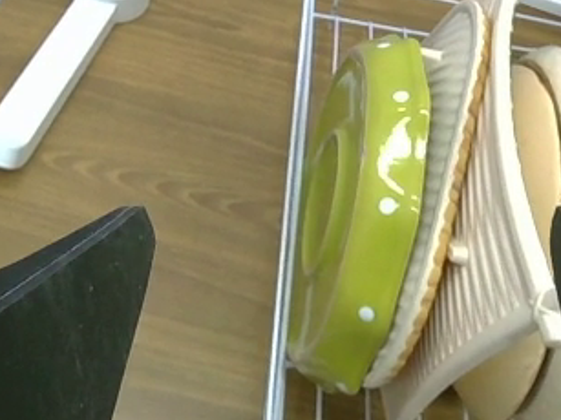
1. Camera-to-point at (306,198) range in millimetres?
about 434 mm
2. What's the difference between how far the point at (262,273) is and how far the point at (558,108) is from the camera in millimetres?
about 167 mm
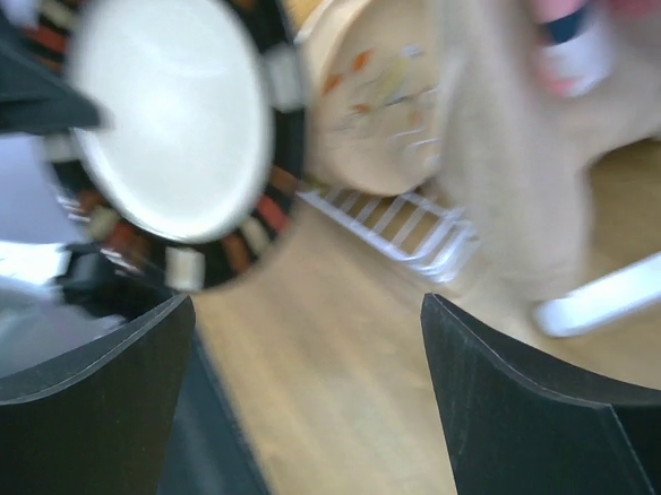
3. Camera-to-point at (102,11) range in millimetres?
about 267 mm
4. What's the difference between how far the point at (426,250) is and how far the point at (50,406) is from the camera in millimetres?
about 413 mm
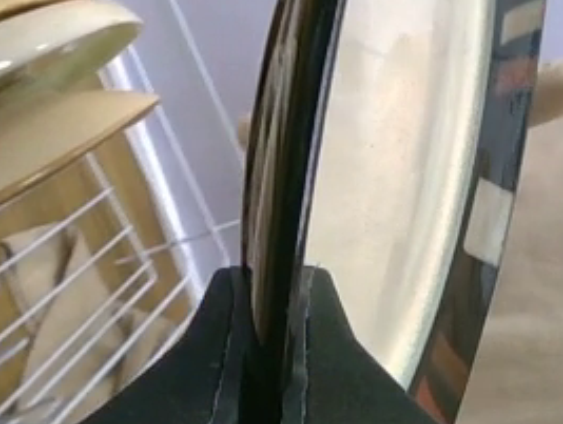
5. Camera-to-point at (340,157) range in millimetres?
about 182 mm
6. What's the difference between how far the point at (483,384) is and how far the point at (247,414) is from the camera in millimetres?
about 271 mm
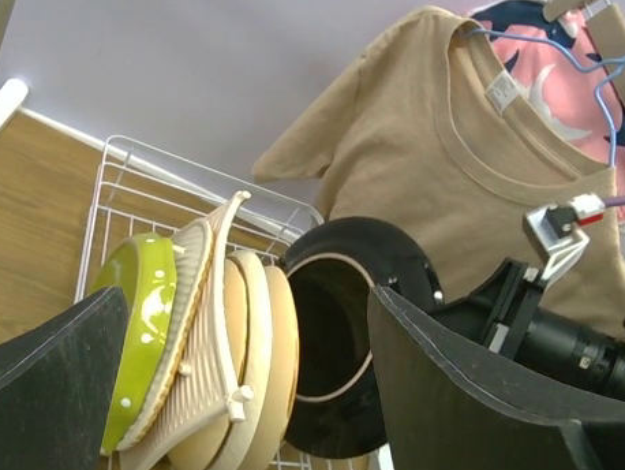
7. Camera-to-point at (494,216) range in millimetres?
about 523 mm
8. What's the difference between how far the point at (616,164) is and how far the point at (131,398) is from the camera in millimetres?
about 110 mm
